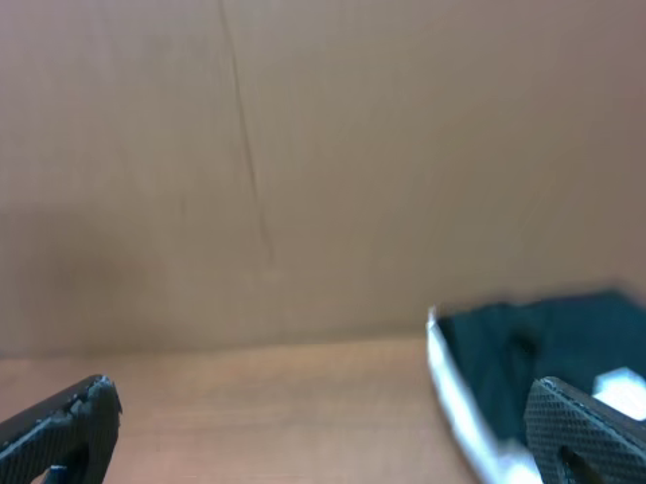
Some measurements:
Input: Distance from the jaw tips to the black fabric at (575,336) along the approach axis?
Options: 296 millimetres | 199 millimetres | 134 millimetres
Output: 296 millimetres
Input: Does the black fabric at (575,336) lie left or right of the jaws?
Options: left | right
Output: right
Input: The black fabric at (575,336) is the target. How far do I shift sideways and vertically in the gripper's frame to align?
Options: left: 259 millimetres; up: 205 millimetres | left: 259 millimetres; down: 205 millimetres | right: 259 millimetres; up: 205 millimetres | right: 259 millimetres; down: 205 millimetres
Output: right: 259 millimetres; down: 205 millimetres
